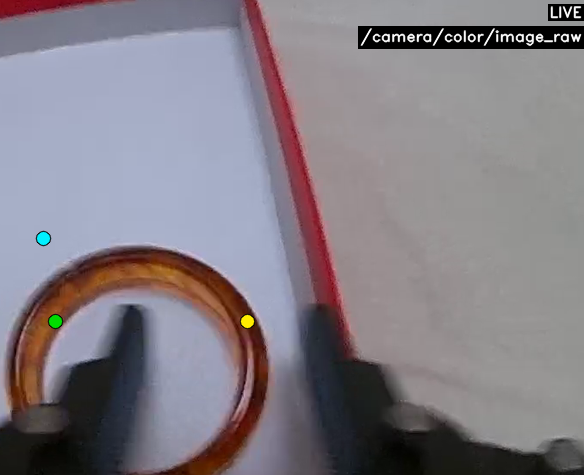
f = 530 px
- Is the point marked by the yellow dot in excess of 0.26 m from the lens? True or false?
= false
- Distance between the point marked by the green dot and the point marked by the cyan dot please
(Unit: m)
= 0.036
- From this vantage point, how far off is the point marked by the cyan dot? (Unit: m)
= 0.171
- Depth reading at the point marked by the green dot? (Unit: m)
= 0.150
